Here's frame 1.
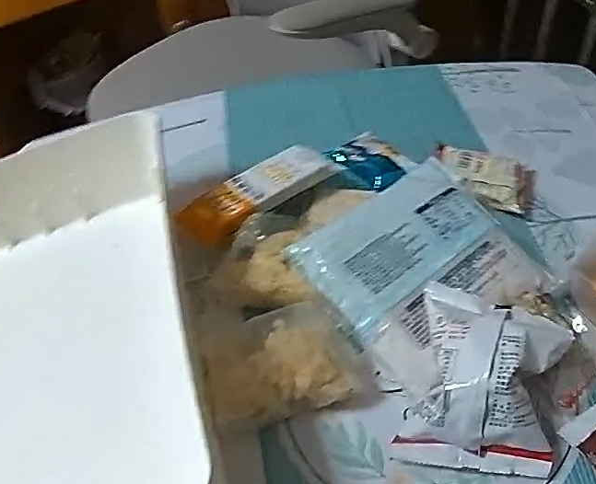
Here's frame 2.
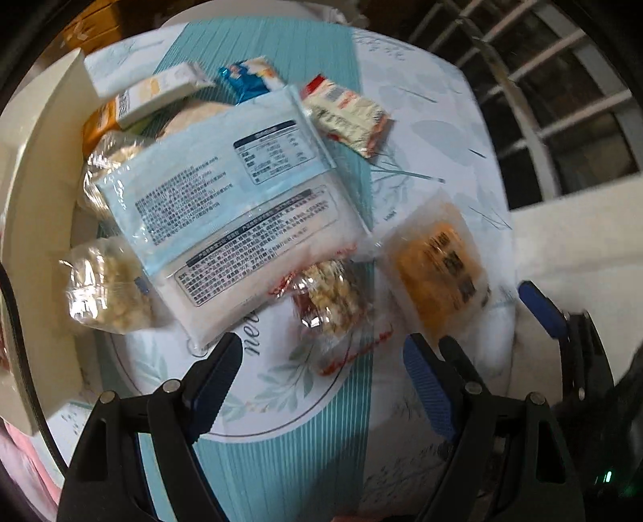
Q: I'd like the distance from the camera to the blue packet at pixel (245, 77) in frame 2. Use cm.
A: 15.5
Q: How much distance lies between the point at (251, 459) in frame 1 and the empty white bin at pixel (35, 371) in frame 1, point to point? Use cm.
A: 17.7
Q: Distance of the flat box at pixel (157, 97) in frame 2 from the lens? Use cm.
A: 12.0
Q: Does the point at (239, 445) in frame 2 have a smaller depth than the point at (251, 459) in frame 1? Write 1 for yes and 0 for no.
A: 1
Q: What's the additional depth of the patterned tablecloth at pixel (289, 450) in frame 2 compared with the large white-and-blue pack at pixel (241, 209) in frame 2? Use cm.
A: 3.2
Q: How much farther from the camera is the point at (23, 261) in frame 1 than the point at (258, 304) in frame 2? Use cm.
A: 29.6
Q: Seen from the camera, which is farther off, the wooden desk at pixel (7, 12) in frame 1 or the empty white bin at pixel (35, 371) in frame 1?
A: wooden desk
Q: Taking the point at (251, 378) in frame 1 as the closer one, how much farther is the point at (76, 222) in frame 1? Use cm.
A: 15.1
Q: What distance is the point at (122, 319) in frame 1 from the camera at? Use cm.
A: 39.5
